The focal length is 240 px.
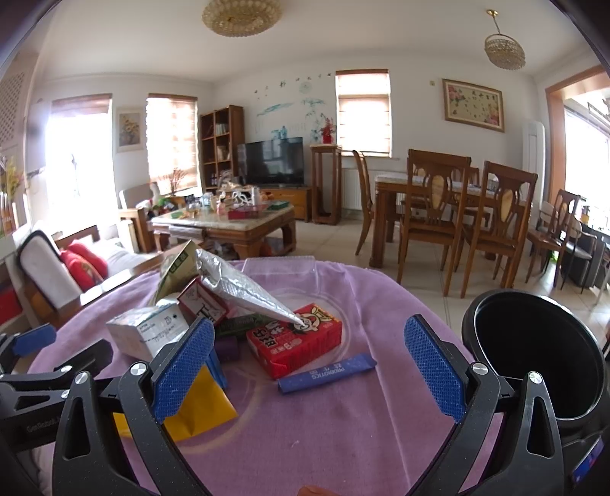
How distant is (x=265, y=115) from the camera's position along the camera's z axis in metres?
3.591

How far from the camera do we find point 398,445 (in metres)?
0.127

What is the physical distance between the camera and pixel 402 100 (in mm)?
2708

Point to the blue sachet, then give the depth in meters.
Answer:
(328, 376), 0.184 meters

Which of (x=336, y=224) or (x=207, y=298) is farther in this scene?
(x=336, y=224)

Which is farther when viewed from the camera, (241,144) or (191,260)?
(241,144)

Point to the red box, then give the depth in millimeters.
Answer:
[296,342], 197 millimeters

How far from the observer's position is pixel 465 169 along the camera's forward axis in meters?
1.183

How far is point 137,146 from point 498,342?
4266 mm

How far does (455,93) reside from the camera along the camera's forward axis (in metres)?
2.297

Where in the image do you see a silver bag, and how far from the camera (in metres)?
[244, 290], 0.183 metres

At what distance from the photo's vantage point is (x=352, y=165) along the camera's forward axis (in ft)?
10.903

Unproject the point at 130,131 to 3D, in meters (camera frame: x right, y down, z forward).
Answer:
(-2.715, -1.931, 2.512)

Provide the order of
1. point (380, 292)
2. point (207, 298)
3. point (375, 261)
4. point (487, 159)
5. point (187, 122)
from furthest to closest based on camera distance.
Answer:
1. point (187, 122)
2. point (487, 159)
3. point (375, 261)
4. point (380, 292)
5. point (207, 298)

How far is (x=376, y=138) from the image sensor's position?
3140mm

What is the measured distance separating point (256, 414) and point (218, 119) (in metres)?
4.649

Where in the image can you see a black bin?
(541, 359)

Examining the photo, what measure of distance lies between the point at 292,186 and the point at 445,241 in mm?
2529

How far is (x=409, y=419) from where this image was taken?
0.148 meters

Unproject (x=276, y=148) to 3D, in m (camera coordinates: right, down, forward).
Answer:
(-0.458, -1.709, 3.465)

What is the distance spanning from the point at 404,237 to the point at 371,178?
6.570ft
